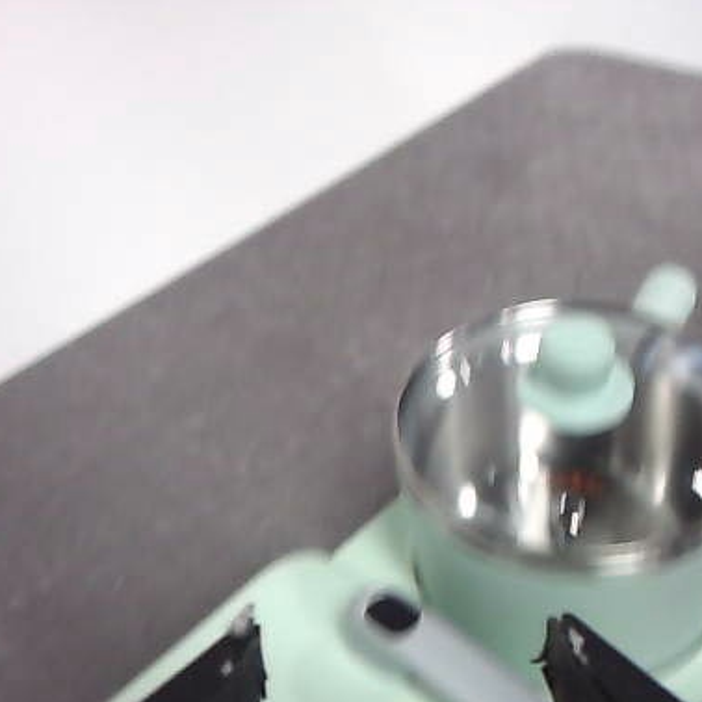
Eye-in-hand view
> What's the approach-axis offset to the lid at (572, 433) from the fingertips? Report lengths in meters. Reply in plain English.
The approach-axis offset between the TCP and the lid at (572, 433) is 0.230 m.
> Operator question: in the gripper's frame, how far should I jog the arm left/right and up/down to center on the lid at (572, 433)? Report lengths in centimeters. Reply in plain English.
Aligning the claw with the lid at (572, 433) in the gripper frame takes 6.9 cm to the right and 5.0 cm down.
